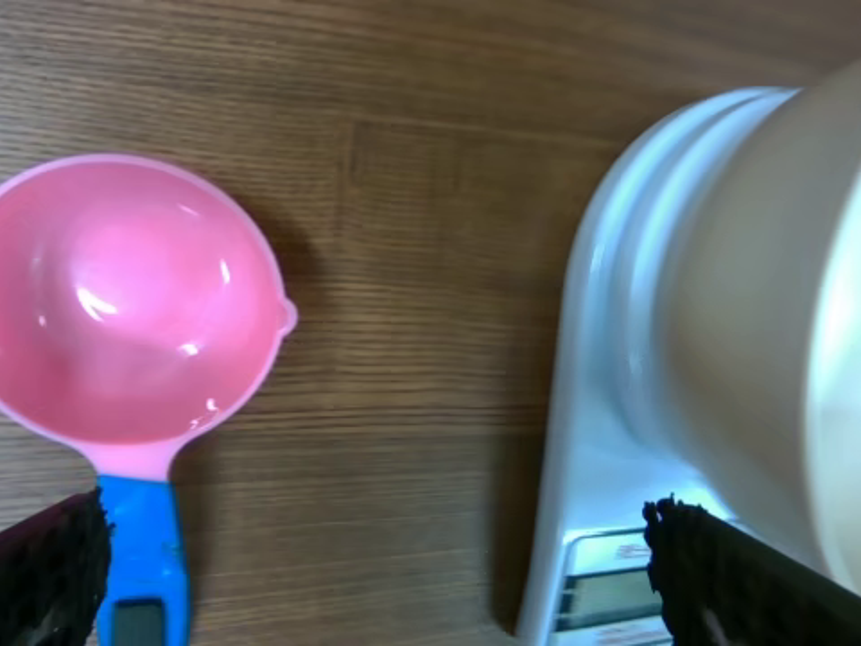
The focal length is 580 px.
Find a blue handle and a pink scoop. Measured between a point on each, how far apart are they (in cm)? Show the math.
Blue handle: at (149, 571), depth ≈ 16.1 cm
Pink scoop: at (110, 311), depth ≈ 16.1 cm
Gap in the image plane ≈ 7.3 cm
Depth gap = 16.1 - 16.1 = 0.0 cm
Distance = √(gap in the image plane² + depth gap²) = √(7.3² + 0.0²) = 7.3 cm
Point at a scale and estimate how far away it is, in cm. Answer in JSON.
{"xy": [616, 467], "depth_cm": 20.4}
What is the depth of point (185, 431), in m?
0.150
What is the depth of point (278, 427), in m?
0.188
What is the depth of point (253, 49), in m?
0.171
